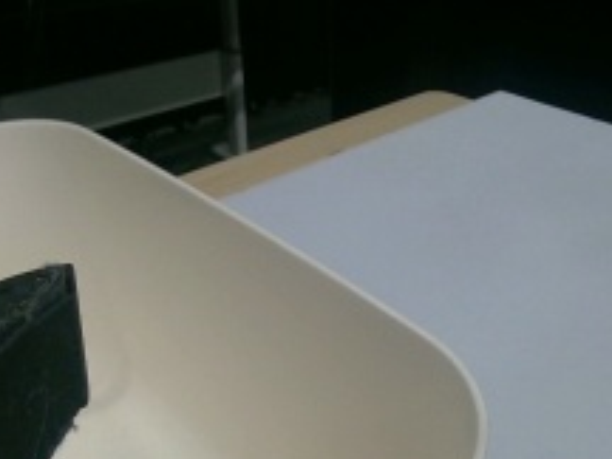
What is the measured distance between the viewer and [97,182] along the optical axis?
0.922 feet

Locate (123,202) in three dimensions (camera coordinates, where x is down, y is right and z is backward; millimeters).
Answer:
(-12, -79, -271)

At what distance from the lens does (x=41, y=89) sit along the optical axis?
1714 mm

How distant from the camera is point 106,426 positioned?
0.32 m

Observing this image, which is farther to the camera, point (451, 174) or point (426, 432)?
point (451, 174)

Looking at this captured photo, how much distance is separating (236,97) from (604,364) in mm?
1790

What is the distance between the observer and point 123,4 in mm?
1826

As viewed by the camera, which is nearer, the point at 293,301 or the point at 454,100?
the point at 293,301

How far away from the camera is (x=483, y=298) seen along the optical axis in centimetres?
41.8

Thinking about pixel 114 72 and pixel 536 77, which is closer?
pixel 536 77

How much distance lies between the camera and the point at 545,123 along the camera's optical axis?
2.200 ft

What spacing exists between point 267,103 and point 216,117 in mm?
240

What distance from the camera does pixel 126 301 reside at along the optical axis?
0.31m

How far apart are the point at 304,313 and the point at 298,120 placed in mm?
2338

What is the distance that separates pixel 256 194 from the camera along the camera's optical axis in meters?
0.55

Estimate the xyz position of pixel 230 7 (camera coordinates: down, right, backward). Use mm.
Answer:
(-668, -224, -1875)

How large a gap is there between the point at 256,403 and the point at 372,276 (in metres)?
0.21

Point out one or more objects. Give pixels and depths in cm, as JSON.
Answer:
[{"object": "bin", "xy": [196, 318], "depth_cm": 25.9}]
